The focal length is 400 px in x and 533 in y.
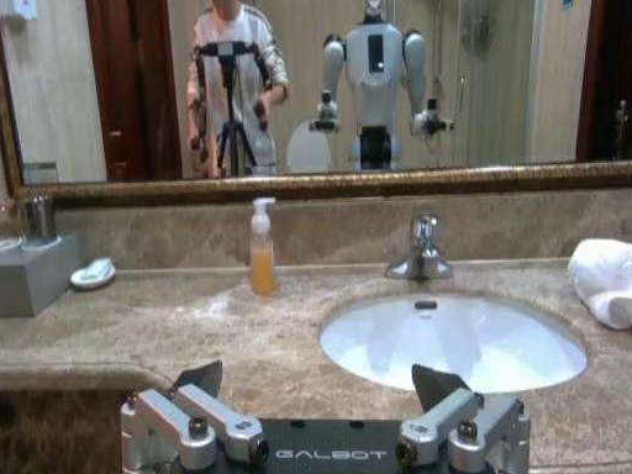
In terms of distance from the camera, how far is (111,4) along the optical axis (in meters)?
2.159

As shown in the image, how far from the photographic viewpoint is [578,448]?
0.500 metres

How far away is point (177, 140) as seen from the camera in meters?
2.354

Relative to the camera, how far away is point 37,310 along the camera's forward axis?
0.842 meters

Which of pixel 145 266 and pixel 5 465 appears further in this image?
pixel 145 266

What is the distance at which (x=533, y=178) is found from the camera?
3.180 feet

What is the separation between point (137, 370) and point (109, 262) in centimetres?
42.7

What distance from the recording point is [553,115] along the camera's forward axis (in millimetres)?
2266

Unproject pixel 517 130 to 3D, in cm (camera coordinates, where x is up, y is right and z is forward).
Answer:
(49.5, 124.2, 254.4)

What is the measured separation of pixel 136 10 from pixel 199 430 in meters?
2.461

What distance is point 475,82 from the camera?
318.0cm

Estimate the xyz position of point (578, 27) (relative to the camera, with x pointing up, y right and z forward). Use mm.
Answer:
(827, 1378, 2185)

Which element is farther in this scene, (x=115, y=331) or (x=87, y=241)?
(x=87, y=241)

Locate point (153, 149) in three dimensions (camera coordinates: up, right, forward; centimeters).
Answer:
(38.7, -96.4, 234.0)

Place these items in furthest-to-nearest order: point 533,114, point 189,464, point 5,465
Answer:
point 533,114 → point 5,465 → point 189,464

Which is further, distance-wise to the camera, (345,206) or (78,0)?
(78,0)

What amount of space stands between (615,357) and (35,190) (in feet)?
4.098

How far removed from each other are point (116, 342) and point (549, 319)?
820 mm

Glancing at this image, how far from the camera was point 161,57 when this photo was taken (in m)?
2.236

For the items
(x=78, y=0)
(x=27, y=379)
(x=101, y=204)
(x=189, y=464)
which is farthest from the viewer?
(x=78, y=0)

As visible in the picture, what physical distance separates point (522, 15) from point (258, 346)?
248.9 centimetres

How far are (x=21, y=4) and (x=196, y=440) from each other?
4.712ft

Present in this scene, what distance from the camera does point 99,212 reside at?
0.999 metres
